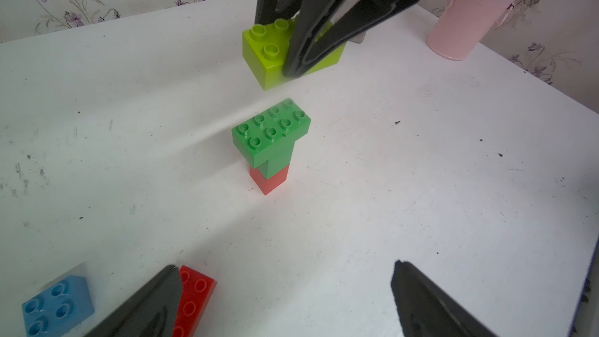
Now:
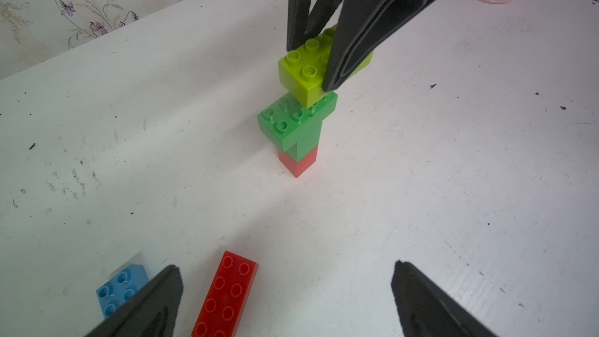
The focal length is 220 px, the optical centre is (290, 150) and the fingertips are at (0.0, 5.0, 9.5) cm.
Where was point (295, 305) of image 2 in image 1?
[251, 327]
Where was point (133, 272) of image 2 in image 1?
[72, 285]
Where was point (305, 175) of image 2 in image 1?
[274, 193]
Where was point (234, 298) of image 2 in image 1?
[186, 317]
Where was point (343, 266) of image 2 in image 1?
[303, 288]
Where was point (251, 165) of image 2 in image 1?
[220, 177]
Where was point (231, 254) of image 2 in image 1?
[188, 269]
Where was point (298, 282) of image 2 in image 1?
[256, 303]
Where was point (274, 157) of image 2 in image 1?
[245, 172]
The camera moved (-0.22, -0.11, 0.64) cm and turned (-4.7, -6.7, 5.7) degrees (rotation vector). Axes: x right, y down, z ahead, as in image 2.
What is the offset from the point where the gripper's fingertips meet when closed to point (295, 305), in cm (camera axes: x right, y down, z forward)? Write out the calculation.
In image 1: (251, 327)
Lens distortion: small
With the camera's turn undone = (251, 327) rotated by (4.7, 6.7, -5.7) degrees = (294, 299)
Disparity in y = 299 − 305 = -6 px, too small to triangulate
Depth ≈ 19.9 cm
Right of the camera ≈ 0.5 cm
Down from the camera ≈ 13.2 cm
From the fingertips = (right, down, depth) − fingertips = (0.5, 13.2, 19.9) − (0.0, 5.0, 9.5) = (0.5, 8.2, 10.4) cm
If I closed now, would that point be between the fingertips? no
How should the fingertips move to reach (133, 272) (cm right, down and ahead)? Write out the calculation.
In image 1: (72, 285)
Lens distortion: small
With the camera's turn undone = (72, 285) rotated by (4.7, 6.7, -5.7) degrees = (137, 267)
Disparity in y = 267 − 272 = -5 px, too small to triangulate
Depth ≈ 19.8 cm
Right of the camera ≈ -14.1 cm
Down from the camera ≈ 10.4 cm
From the fingertips = (right, down, depth) − fingertips = (-14.1, 10.4, 19.8) − (0.0, 5.0, 9.5) = (-14.1, 5.4, 10.3) cm
If I closed now, would that point be between the fingertips? no
